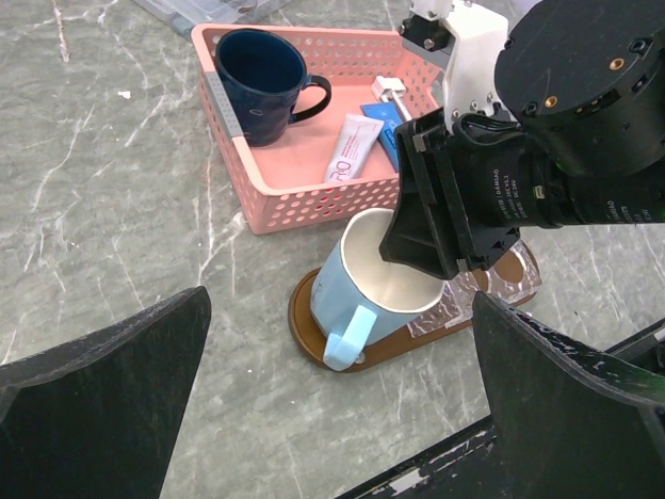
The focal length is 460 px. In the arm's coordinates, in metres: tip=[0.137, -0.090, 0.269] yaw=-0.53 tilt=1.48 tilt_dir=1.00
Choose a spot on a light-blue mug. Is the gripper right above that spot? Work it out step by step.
Light-blue mug: pixel (379, 307)
Where the gripper would land: (220, 442)
Error right in the image ~ 0.071 m
Error up in the image ~ 0.065 m
Image right, in the arm's axes = (cos(yaw), sin(yaw)) = (cos(-0.53), sin(-0.53)) = (0.863, -0.506)
Image up, in the arm's axes = (-sin(yaw), cos(yaw)) = (0.506, 0.863)
Move = error right * image right + error up * image up = 0.071 * (0.863, -0.506) + 0.065 * (0.506, 0.863) = (0.094, 0.020) m
New position = tip + move = (0.137, -0.090) + (0.094, 0.020) = (0.231, -0.070) m
Distance to move = sqrt(0.094**2 + 0.020**2) = 0.096 m
Lined up (within 0.02 m)? 0.096 >= 0.02, so no
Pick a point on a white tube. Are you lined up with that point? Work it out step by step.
White tube: pixel (360, 128)
Where the gripper would land: (220, 442)
Error right in the image ~ 0.100 m
Error up in the image ~ 0.355 m
Image right, in the arm's axes = (cos(yaw), sin(yaw)) = (cos(-0.53), sin(-0.53)) = (0.863, -0.506)
Image up, in the arm's axes = (-sin(yaw), cos(yaw)) = (0.506, 0.863)
Move = error right * image right + error up * image up = 0.100 * (0.863, -0.506) + 0.355 * (0.506, 0.863) = (0.266, 0.256) m
New position = tip + move = (0.137, -0.090) + (0.266, 0.256) = (0.403, 0.166) m
Distance to move = sqrt(0.266**2 + 0.256**2) = 0.369 m
Lined up (within 0.02 m)? 0.369 >= 0.02, so no
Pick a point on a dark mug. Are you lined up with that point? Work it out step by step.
Dark mug: pixel (260, 64)
Where the gripper would land: (220, 442)
Error right in the image ~ -0.031 m (measured parallel to the ground, though from here the point appears right of the landing spot)
Error up in the image ~ 0.363 m
Image right, in the arm's axes = (cos(yaw), sin(yaw)) = (cos(-0.53), sin(-0.53)) = (0.863, -0.506)
Image up, in the arm's axes = (-sin(yaw), cos(yaw)) = (0.506, 0.863)
Move = error right * image right + error up * image up = -0.031 * (0.863, -0.506) + 0.363 * (0.506, 0.863) = (0.157, 0.329) m
New position = tip + move = (0.137, -0.090) + (0.157, 0.329) = (0.294, 0.239) m
Distance to move = sqrt(0.157**2 + 0.329**2) = 0.365 m
Lined up (within 0.02 m)? 0.365 >= 0.02, so no
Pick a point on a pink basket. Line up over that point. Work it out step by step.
Pink basket: pixel (288, 200)
Where the gripper would land: (220, 442)
Error right in the image ~ 0.015 m
Error up in the image ~ 0.186 m
Image right, in the arm's axes = (cos(yaw), sin(yaw)) = (cos(-0.53), sin(-0.53)) = (0.863, -0.506)
Image up, in the arm's axes = (-sin(yaw), cos(yaw)) = (0.506, 0.863)
Move = error right * image right + error up * image up = 0.015 * (0.863, -0.506) + 0.186 * (0.506, 0.863) = (0.107, 0.153) m
New position = tip + move = (0.137, -0.090) + (0.107, 0.153) = (0.244, 0.063) m
Distance to move = sqrt(0.107**2 + 0.153**2) = 0.187 m
Lined up before moving (within 0.02 m)? 0.187 >= 0.02, so no
